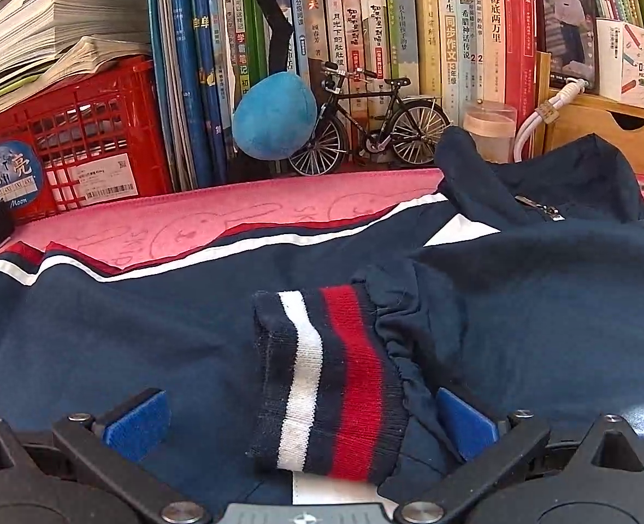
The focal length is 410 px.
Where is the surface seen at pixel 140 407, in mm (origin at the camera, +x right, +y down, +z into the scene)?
(-55, 44, 110)

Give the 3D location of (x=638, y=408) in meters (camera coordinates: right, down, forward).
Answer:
(0.133, 0.057, 0.124)

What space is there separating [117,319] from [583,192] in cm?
35.9

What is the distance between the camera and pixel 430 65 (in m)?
0.375

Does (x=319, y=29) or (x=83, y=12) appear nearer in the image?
(x=83, y=12)

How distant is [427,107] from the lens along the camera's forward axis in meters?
0.373

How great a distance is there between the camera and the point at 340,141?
37.5 centimetres

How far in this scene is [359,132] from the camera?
1.238ft

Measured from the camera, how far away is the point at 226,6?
0.975 ft

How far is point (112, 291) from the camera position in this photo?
0.202 meters

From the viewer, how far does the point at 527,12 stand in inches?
11.82

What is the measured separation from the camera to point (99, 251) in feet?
0.945

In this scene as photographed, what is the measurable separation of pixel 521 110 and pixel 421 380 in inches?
13.14

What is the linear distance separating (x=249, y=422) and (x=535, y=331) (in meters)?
0.132

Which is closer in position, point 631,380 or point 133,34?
point 631,380

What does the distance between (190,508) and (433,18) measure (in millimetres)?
430

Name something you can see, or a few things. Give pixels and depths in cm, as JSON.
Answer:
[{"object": "striped cuff", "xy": [334, 378], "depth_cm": 13.6}, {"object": "navy jacket", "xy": [77, 345], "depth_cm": 18.6}]
